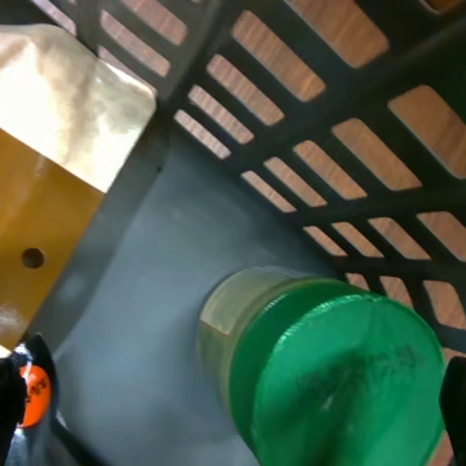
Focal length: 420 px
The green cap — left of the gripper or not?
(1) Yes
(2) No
2
